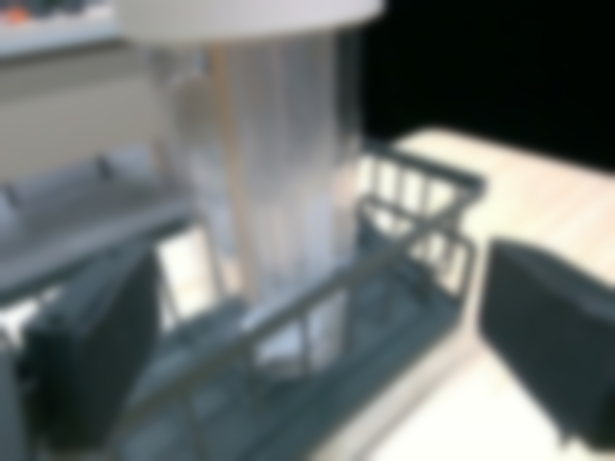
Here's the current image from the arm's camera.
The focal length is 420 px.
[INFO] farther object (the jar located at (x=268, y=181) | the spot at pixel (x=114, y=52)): the spot at pixel (x=114, y=52)
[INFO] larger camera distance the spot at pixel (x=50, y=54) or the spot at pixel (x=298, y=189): the spot at pixel (x=50, y=54)
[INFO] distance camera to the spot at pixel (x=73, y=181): 205 centimetres
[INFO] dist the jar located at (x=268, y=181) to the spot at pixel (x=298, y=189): 1 centimetre
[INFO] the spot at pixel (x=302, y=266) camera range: 15 centimetres
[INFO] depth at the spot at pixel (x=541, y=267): 8 centimetres
